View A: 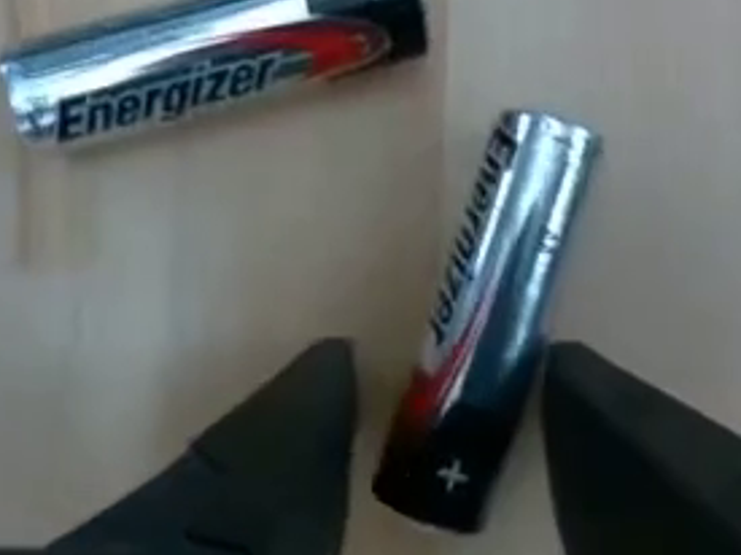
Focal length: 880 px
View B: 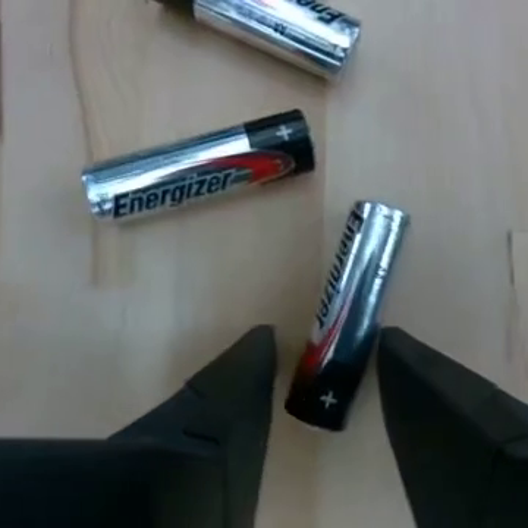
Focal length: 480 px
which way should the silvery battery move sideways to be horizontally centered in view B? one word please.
Left.

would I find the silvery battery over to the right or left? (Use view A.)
Right.

